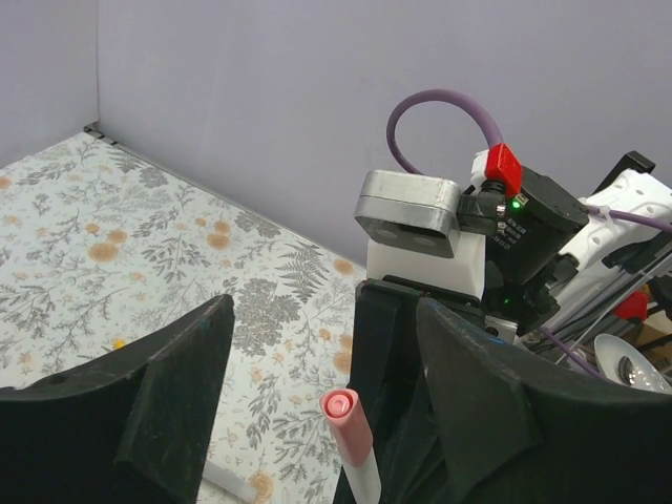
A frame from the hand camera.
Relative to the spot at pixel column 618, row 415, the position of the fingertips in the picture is higher.
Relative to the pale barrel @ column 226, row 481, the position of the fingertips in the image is higher.
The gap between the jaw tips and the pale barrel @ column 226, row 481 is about 40 centimeters.
